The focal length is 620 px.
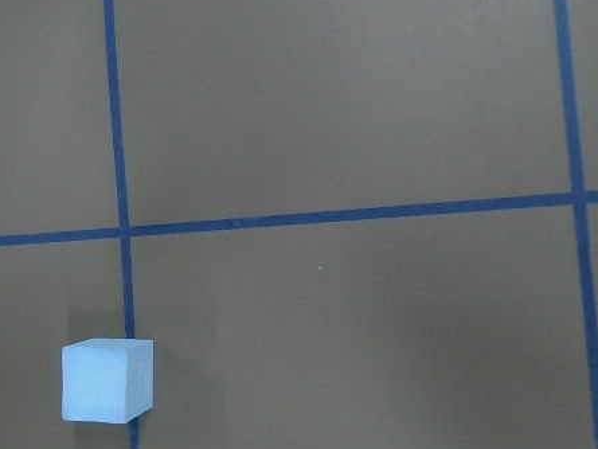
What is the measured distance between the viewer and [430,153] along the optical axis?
1.762ft

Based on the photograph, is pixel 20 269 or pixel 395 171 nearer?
pixel 395 171

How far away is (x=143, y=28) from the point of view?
0.579 meters

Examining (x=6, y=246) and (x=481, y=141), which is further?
(x=6, y=246)

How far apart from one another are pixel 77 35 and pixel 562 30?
43.3 centimetres

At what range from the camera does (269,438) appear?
1.775ft

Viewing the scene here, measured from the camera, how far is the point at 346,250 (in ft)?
1.778

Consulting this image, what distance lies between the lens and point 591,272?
0.515 m

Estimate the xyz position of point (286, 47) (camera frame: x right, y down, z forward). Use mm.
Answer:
(-11, -158, 559)

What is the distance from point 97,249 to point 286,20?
0.895ft

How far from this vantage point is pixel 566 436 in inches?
20.05

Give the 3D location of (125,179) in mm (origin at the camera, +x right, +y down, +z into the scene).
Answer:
(-163, -42, 573)

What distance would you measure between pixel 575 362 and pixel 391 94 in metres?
0.266

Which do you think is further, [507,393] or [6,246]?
[6,246]

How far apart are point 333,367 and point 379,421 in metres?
0.058

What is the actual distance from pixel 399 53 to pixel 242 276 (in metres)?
0.238

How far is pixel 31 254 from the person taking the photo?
1.907ft

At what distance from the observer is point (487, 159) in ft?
1.741

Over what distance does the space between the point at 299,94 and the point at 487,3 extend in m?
0.174

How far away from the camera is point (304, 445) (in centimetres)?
53.7

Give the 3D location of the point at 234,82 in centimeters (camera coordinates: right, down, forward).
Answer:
(-5.9, -12.9, 56.4)
